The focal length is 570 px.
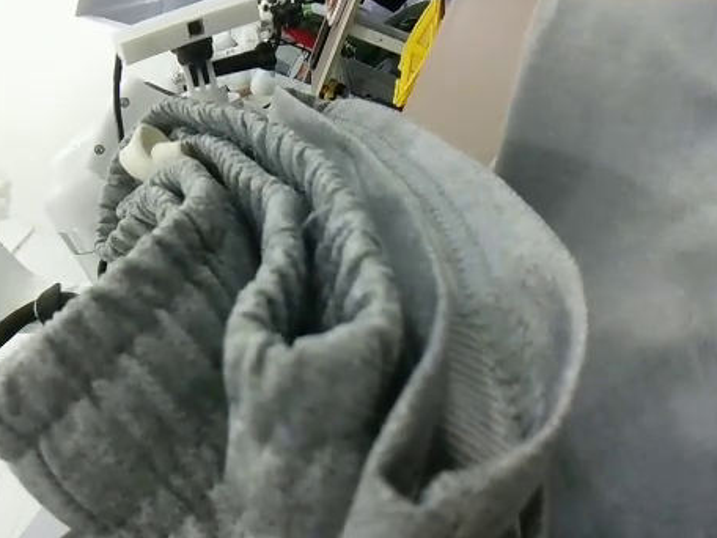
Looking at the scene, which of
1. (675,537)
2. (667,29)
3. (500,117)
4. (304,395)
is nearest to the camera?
(304,395)

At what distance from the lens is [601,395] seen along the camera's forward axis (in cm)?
21.7

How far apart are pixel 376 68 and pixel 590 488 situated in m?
2.444

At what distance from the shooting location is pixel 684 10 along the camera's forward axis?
0.221m

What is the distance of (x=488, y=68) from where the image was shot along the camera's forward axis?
45.6 centimetres

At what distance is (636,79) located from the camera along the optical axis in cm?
25.2

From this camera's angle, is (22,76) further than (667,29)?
Yes

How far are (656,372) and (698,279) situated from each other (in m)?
0.038

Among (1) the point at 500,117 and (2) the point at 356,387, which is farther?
(1) the point at 500,117

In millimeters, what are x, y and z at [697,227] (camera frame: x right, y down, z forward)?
(131, -16, 192)

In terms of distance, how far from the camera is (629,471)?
0.186m

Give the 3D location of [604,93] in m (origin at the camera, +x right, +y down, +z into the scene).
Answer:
(0.125, -0.087, 0.259)

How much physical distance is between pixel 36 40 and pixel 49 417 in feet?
15.312

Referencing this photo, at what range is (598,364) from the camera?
22.6 centimetres

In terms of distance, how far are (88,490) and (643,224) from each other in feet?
0.744

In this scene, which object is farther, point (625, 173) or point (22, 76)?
point (22, 76)

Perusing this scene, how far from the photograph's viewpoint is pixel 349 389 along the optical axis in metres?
0.080

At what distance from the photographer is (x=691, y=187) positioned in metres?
0.201

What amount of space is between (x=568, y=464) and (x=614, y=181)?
0.431ft

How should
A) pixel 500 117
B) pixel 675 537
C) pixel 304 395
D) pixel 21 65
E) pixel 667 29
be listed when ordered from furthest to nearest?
1. pixel 21 65
2. pixel 500 117
3. pixel 667 29
4. pixel 675 537
5. pixel 304 395

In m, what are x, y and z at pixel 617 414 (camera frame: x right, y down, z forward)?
(0.103, 0.057, 0.204)

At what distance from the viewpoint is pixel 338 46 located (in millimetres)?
1981

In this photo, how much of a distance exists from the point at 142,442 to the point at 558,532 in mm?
189
